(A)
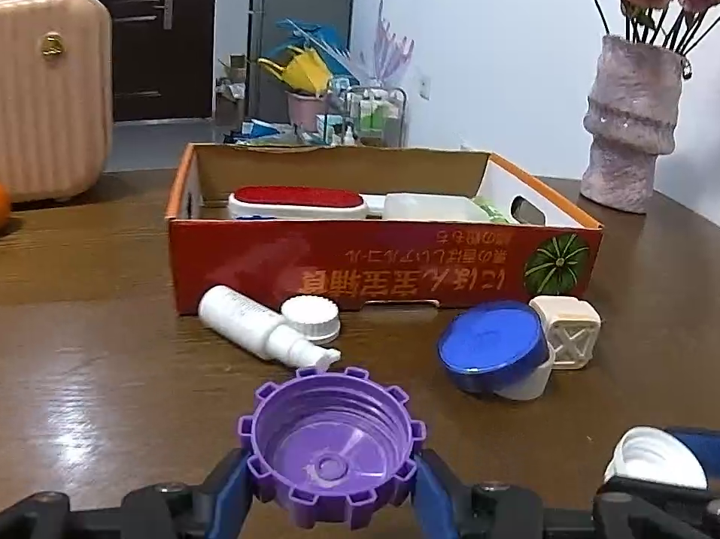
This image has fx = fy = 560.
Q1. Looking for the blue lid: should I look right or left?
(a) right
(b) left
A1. a

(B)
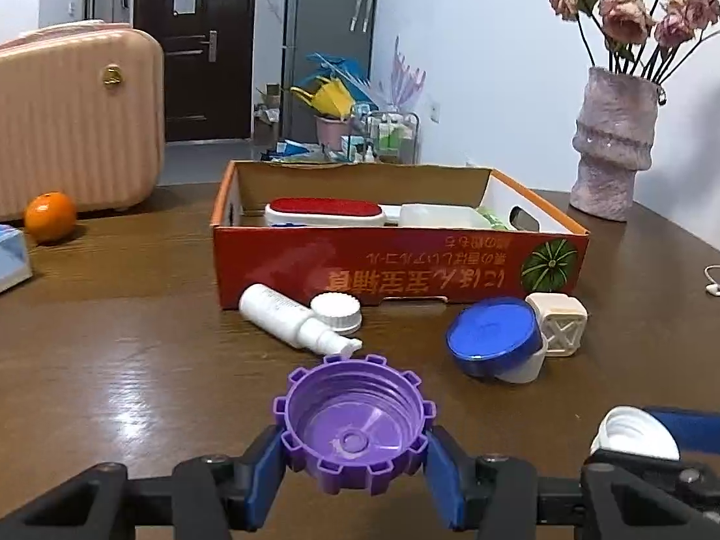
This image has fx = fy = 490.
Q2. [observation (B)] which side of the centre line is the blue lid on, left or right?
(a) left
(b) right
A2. b

